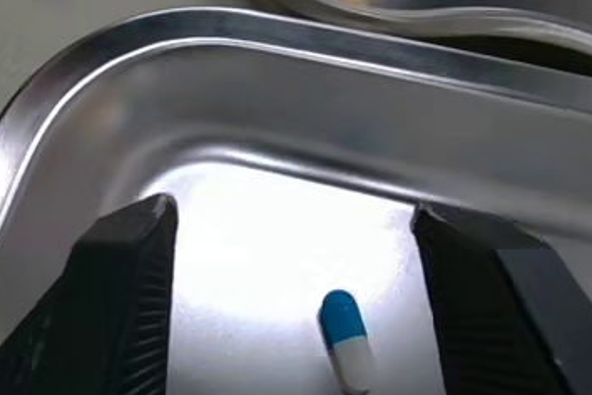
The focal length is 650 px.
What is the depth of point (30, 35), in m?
0.180
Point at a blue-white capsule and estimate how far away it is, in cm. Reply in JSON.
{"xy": [340, 315], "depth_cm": 13.5}
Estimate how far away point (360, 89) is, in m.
0.137
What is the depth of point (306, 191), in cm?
15.0
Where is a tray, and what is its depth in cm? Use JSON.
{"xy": [296, 176], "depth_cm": 15.2}
